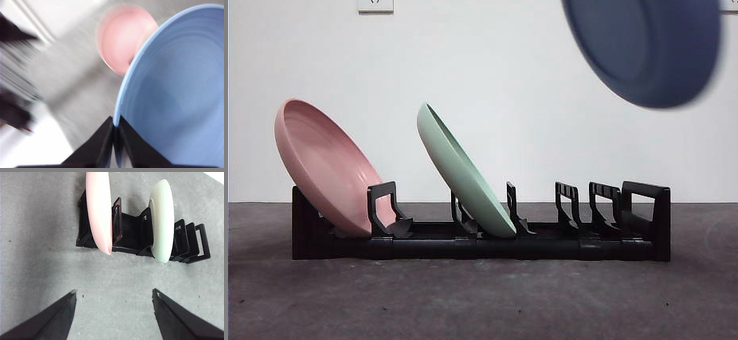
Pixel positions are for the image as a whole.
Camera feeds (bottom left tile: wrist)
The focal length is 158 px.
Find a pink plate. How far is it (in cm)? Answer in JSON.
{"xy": [100, 210], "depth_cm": 25.1}
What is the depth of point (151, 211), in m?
0.404
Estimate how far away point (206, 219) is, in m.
0.689
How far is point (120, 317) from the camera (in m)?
0.373
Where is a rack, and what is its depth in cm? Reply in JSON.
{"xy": [140, 238], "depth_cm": 45.0}
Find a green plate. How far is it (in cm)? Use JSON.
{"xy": [161, 219], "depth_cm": 32.1}
